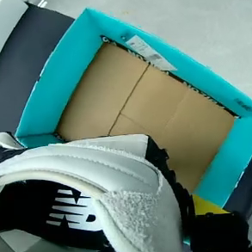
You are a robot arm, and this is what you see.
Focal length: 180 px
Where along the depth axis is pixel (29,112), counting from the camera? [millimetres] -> Close to 328 millimetres.
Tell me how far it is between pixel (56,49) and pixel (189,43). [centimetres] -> It comes to 112.1 centimetres.
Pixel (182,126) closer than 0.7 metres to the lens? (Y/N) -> Y
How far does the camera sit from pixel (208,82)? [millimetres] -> Depth: 301 millimetres.
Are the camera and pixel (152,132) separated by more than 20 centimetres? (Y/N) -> Y
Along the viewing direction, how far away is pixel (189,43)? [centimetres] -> The depth is 115.2 centimetres.
